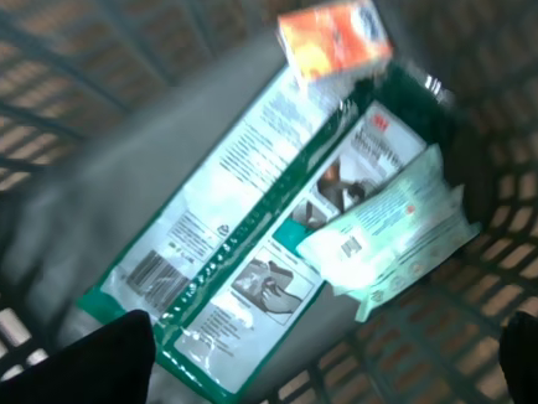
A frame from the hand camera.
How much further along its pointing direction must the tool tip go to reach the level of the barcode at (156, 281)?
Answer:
roughly 15.9 centimetres
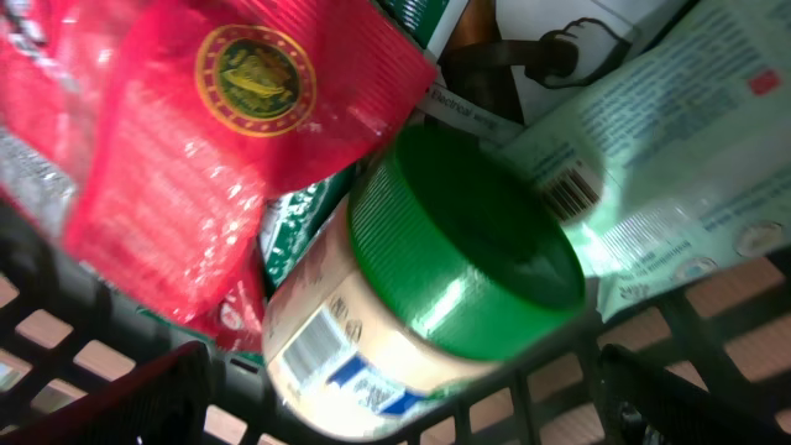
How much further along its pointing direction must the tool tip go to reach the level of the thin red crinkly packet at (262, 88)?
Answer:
roughly 3.7 centimetres
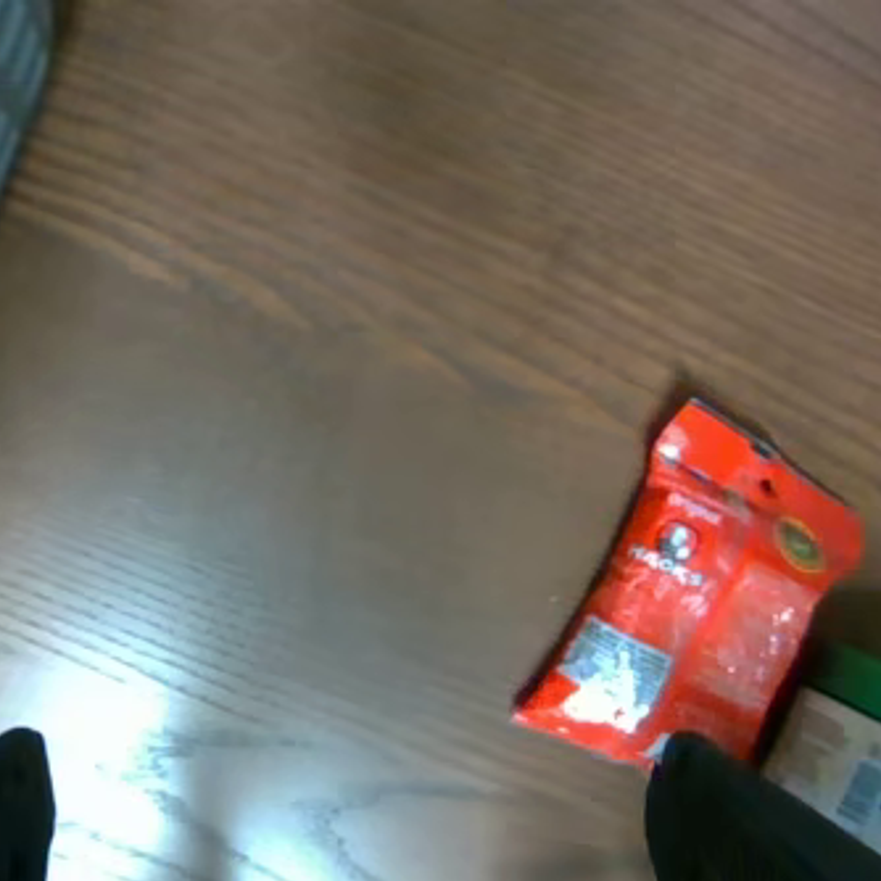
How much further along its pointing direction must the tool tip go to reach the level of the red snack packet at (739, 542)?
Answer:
roughly 25.8 centimetres
